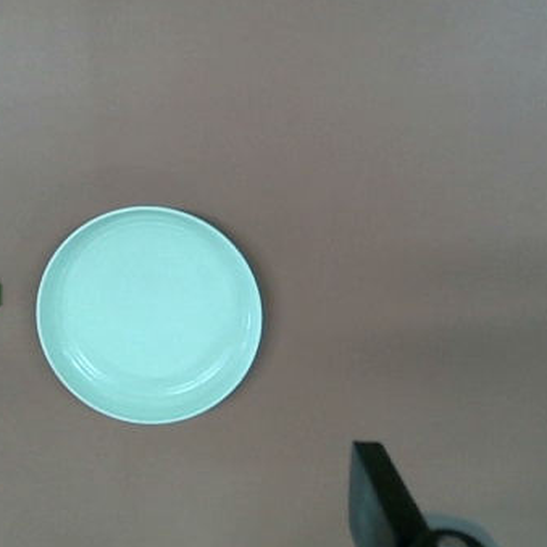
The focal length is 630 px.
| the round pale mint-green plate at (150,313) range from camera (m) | 0.566 |
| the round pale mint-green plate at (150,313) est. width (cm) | 19.9 |
